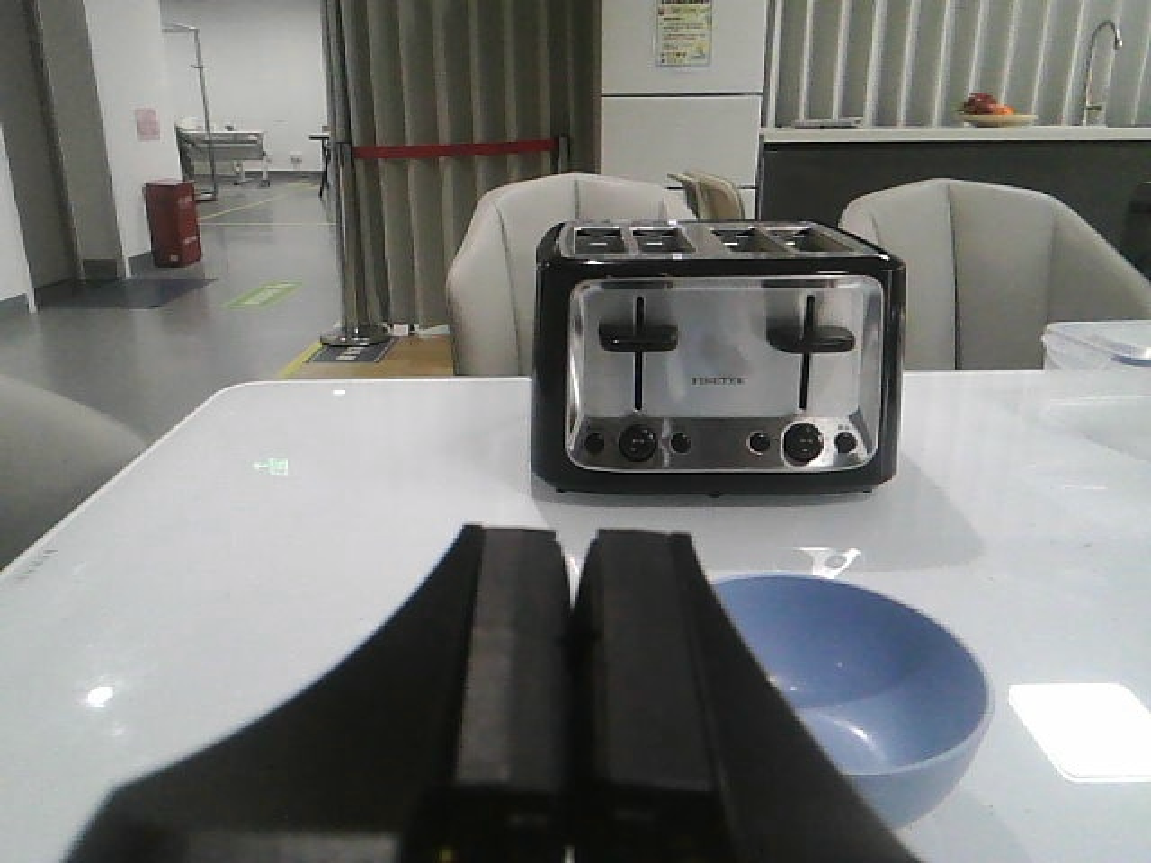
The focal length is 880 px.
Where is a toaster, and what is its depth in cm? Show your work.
Location: (716, 358)
Edges: (535, 357), (900, 357)
Apparent size = 900 - 535 = 365 px
Actual size ≈ 25.3 cm
Depth = focal length * actual size / apparent size = 880 * 25.3 / 365 = 61.0 cm
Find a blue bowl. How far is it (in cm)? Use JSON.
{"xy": [885, 687], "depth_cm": 40.0}
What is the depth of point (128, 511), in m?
0.633
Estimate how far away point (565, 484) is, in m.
0.635
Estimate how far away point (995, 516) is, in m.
0.619
